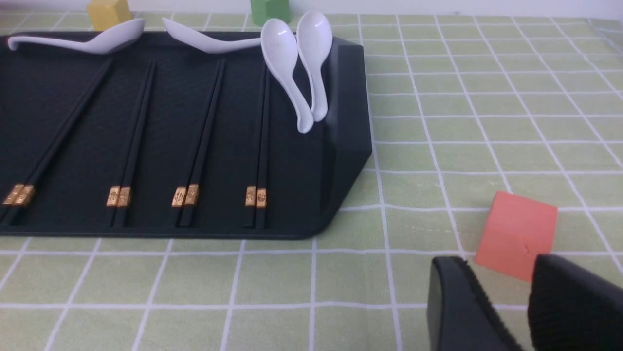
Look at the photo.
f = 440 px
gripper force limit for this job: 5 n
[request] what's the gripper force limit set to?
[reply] the gripper force limit is 5 n.
[request] Tell me how far it is between the spot at [120, 25] and the orange cube near [517, 234].
[reply] 46.9 centimeters.
[request] Which is nearer in depth, the spot at [175, 215] or the spot at [507, 141]?
[reply] The spot at [175, 215].
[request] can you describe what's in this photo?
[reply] a black tray holding dark chopstick-like sticks and white spoons sits on a pale tiled surface, with a reddish block to the right and dark gripper fingers at the bottom edge.
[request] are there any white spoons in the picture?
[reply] yes, there are white spoons in view.
